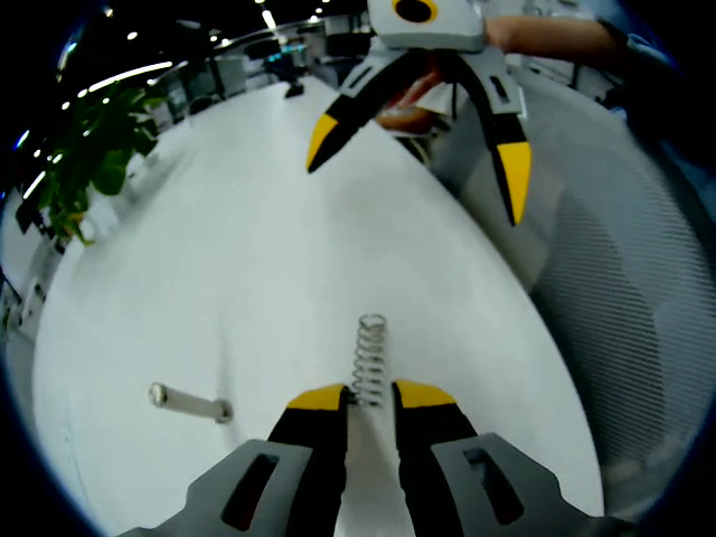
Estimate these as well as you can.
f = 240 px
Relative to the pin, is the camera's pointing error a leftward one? no
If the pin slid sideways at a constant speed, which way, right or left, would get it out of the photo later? right
